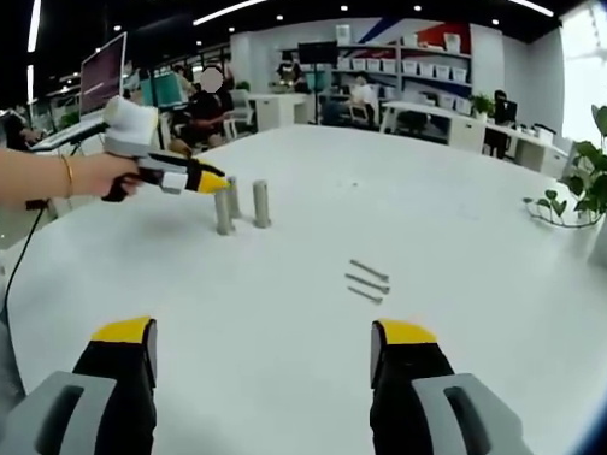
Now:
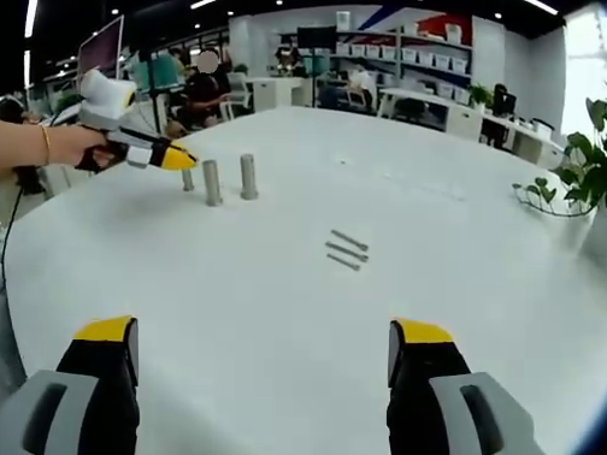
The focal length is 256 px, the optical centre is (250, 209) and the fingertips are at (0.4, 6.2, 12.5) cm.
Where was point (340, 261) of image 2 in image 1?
[362, 294]
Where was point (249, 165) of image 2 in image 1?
[263, 192]
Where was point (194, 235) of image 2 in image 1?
[208, 263]
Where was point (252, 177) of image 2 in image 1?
[265, 204]
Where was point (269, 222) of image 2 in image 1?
[285, 250]
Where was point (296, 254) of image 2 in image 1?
[316, 287]
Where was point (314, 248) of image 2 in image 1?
[333, 278]
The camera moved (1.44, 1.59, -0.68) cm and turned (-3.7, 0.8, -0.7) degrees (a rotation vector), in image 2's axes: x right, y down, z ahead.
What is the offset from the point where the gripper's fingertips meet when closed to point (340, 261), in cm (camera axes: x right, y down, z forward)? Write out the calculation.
In image 1: (362, 294)
Lens distortion: too large to triangulate
Depth by eye ≈ 25.3 cm
Right of the camera ≈ 9.5 cm
Down from the camera ≈ 5.5 cm
Offset = (right, down, depth) − fingertips = (9.5, 5.5, 25.3) − (0.4, 6.2, 12.5) = (9.1, -0.7, 12.8) cm
Would the fingertips close on that exact spot? no
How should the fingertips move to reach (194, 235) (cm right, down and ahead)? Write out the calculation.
In image 1: (208, 263)
Lens distortion: too large to triangulate
Depth by eye ≈ 31.1 cm
Right of the camera ≈ -7.0 cm
Down from the camera ≈ 3.2 cm
Offset = (right, down, depth) − fingertips = (-7.0, 3.2, 31.1) − (0.4, 6.2, 12.5) = (-7.4, -3.0, 18.6) cm
Would the fingertips close on that exact spot? no
